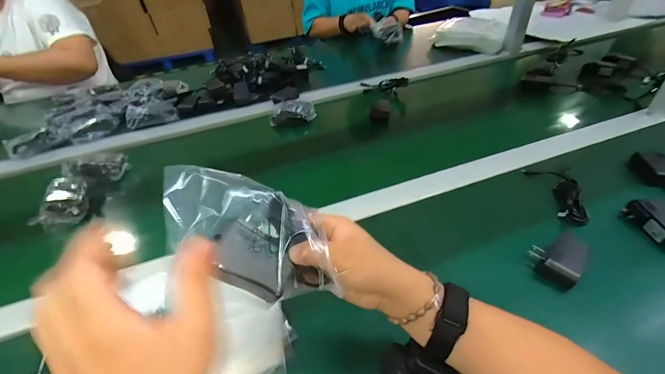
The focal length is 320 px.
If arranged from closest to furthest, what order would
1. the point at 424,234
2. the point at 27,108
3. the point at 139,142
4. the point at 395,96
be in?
the point at 424,234
the point at 139,142
the point at 395,96
the point at 27,108

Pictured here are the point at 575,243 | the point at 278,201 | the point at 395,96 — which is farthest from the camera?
the point at 395,96

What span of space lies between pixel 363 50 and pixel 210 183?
112.0 cm

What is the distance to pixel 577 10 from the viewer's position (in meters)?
1.452

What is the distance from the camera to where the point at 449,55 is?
3.649 feet

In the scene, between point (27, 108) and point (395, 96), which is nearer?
point (395, 96)

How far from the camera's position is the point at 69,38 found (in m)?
0.966

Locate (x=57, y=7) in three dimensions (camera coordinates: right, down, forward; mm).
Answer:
(-907, -595, 1041)

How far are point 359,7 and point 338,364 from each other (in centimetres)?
130.0

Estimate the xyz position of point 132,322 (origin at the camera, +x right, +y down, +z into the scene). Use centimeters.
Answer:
(-9.8, 6.7, 15.5)

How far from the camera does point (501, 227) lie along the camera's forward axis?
21.27 inches

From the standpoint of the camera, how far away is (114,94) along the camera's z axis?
0.912 meters

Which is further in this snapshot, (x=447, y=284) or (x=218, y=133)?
(x=218, y=133)

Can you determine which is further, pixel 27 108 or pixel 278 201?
pixel 27 108

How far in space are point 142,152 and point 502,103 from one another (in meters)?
1.104

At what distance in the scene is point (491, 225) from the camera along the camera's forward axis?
552 mm

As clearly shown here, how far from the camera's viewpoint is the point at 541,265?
0.416 metres

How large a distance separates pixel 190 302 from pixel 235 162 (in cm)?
72.2

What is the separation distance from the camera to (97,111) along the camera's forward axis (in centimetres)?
84.0

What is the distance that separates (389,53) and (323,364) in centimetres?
124.9

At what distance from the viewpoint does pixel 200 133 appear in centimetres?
82.4

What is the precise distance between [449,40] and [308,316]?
103.9cm

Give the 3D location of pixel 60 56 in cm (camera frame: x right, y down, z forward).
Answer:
(-83.3, -39.9, 96.5)
